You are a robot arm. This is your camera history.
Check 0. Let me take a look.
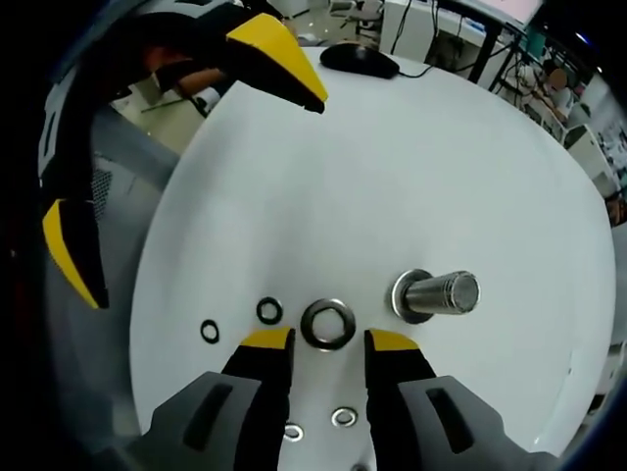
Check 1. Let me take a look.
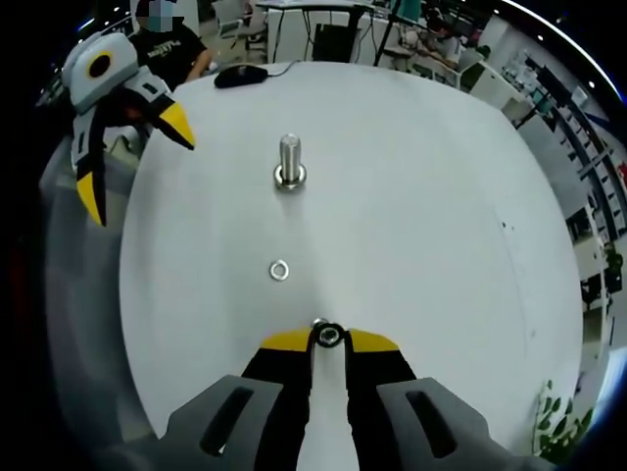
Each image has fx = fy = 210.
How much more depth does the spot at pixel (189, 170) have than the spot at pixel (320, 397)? About 6.7 cm
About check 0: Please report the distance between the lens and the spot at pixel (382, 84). About 20.2 cm
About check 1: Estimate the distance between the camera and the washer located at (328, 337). About 12.4 cm
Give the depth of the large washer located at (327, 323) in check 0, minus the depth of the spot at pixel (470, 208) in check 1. -12.4 cm
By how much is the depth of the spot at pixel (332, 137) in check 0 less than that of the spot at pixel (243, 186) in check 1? 4.7 cm
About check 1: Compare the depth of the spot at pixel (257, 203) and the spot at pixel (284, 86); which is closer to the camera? The spot at pixel (257, 203)
